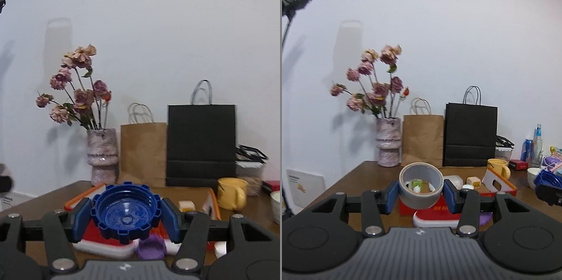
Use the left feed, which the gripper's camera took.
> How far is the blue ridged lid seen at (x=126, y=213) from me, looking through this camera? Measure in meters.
0.138 m
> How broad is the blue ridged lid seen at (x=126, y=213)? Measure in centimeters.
4.5 cm
